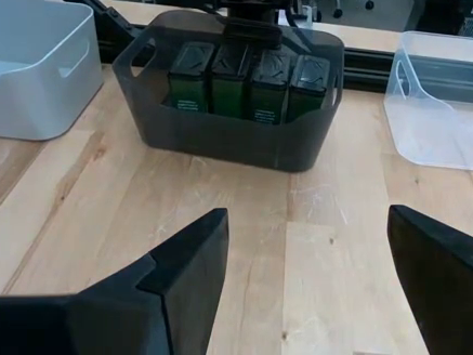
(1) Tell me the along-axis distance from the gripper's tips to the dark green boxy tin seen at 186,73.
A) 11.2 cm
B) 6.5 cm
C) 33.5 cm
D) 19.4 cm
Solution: D
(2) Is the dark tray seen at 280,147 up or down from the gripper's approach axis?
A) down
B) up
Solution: A
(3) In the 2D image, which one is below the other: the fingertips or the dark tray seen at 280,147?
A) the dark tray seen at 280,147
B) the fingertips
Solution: B
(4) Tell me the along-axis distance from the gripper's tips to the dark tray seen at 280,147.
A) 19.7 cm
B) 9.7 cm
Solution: A
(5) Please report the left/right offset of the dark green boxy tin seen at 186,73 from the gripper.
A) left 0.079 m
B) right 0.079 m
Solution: A
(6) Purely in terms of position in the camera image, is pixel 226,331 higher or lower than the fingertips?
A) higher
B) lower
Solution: B
